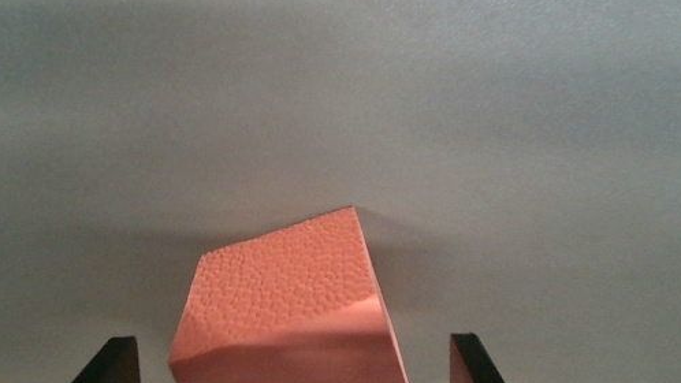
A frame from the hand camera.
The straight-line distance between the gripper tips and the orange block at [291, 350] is 1.1 inches.
